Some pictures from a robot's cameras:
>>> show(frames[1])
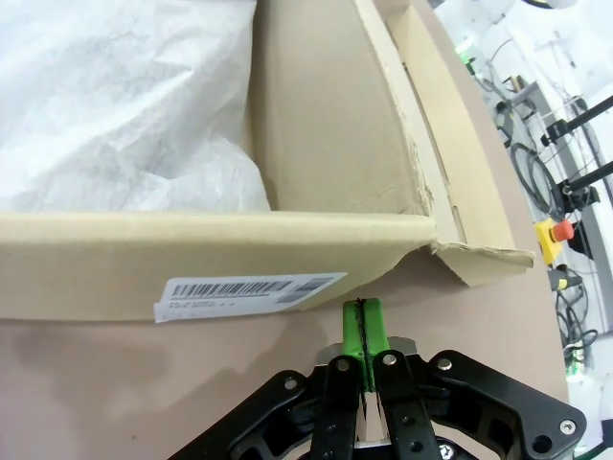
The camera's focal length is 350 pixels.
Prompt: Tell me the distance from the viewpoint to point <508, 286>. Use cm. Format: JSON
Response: {"result_cm": 30.6}

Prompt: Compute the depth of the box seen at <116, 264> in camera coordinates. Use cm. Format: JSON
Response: {"result_cm": 6.4}

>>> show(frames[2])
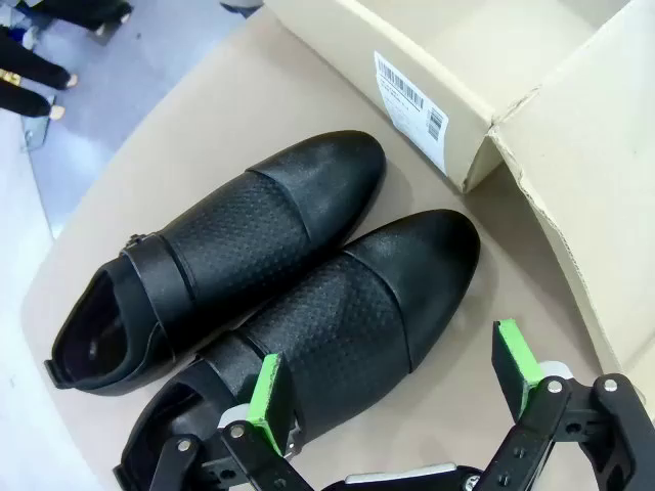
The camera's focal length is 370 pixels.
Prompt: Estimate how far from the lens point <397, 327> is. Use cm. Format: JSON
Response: {"result_cm": 20.1}

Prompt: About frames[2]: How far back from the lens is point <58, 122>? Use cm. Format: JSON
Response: {"result_cm": 169.3}

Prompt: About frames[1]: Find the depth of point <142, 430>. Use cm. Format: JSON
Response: {"result_cm": 13.3}

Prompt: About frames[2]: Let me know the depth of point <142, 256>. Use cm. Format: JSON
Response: {"result_cm": 19.1}

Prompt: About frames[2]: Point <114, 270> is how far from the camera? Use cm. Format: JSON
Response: {"result_cm": 18.7}

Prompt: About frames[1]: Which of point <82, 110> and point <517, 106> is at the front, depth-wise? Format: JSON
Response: {"result": "point <82, 110>"}

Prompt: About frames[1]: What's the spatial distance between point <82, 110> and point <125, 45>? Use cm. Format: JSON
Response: {"result_cm": 3.4}

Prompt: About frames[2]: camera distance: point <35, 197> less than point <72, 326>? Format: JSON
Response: {"result": false}

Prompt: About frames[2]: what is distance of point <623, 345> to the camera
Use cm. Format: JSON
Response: {"result_cm": 18.5}

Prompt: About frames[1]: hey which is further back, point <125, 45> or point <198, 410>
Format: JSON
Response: {"result": "point <198, 410>"}

